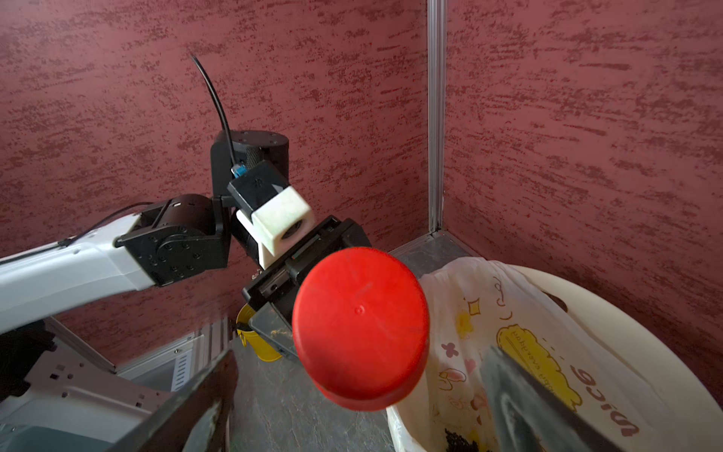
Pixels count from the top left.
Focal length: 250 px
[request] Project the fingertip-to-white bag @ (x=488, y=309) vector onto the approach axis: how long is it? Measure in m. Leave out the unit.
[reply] 0.191
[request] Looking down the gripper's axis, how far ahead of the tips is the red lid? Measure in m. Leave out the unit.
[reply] 0.020
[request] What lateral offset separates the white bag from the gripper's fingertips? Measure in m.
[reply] right 0.172
